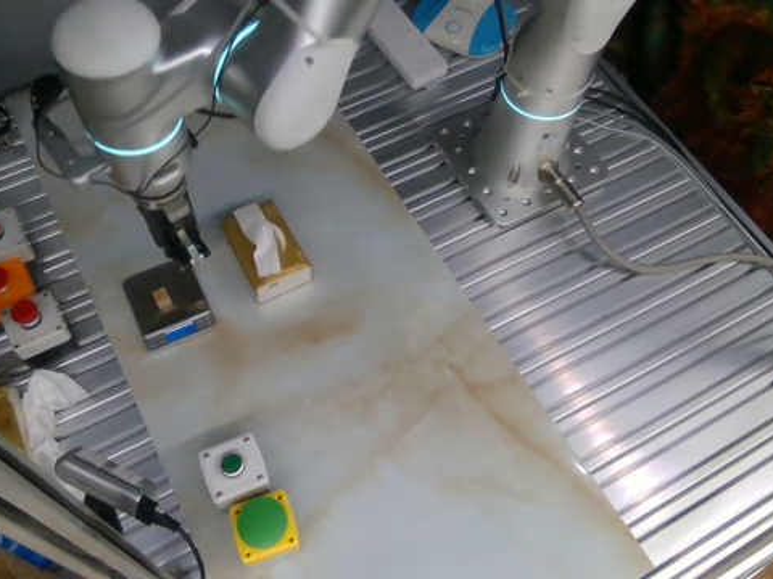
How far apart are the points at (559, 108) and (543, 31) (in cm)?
13.6
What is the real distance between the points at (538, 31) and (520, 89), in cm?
9.8
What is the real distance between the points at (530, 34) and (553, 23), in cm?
4.9
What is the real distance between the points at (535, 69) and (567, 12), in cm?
11.6
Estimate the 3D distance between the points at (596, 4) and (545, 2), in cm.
7.1
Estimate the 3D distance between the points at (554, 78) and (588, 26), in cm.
10.1
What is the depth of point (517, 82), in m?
1.051
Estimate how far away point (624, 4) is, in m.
0.919
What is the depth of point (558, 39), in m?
0.956
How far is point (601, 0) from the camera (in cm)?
88.1
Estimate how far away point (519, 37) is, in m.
1.015
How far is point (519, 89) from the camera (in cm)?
105.6
